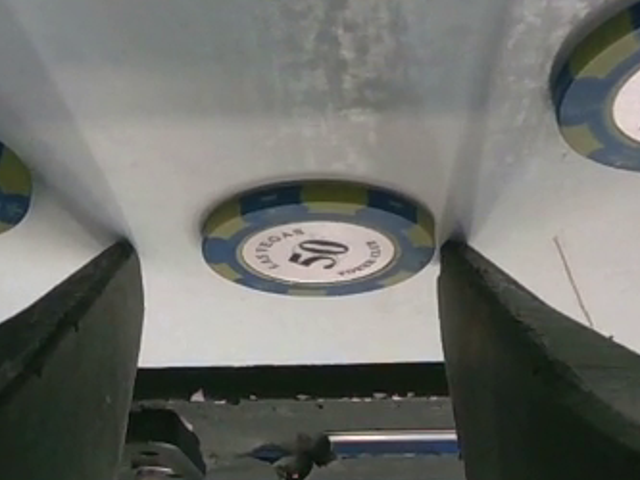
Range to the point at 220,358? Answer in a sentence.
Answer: Measured from the camera, the point at 220,358 is 20.8 centimetres away.
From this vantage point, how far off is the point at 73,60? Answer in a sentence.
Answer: The point at 73,60 has a depth from the camera of 9.8 centimetres.
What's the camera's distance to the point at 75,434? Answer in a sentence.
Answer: Relative to the camera, the point at 75,434 sits at a depth of 10.4 centimetres.
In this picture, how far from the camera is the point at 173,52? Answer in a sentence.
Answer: The estimated depth of the point at 173,52 from the camera is 9.7 centimetres.
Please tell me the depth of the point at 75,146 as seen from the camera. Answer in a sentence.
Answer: From where the picture was taken, the point at 75,146 is about 11.6 centimetres away.
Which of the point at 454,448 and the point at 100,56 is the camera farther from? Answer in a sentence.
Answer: Between the point at 100,56 and the point at 454,448, the one that lies farther from the camera is the point at 454,448.
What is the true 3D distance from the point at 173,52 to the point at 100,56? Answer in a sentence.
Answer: The point at 173,52 and the point at 100,56 sit about 0.9 centimetres from each other.
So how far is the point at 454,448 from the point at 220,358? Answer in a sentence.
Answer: distance from the point at 454,448 to the point at 220,358 is roughly 11.7 centimetres
